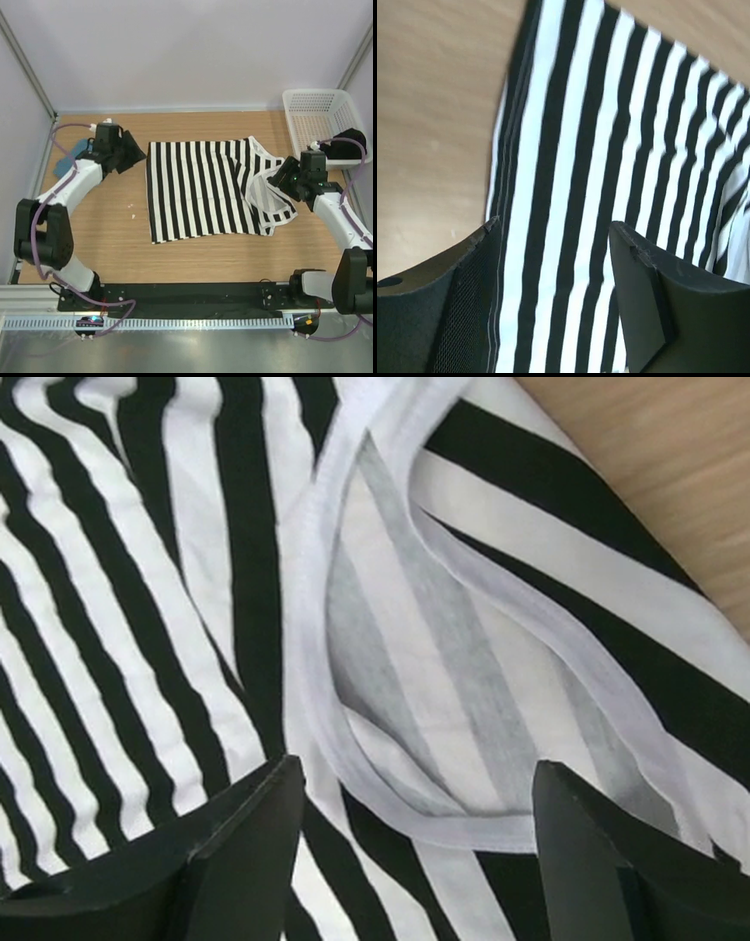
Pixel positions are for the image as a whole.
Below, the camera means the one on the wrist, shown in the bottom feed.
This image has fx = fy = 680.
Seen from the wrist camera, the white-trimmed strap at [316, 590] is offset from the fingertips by four centimetres left.
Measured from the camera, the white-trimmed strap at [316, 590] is twenty-five centimetres away.
